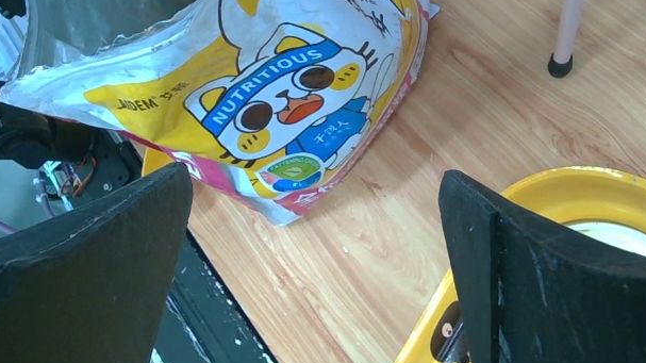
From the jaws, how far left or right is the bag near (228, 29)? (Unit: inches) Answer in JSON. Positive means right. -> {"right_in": -1.7}
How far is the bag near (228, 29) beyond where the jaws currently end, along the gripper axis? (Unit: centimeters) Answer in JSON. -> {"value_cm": 9.1}
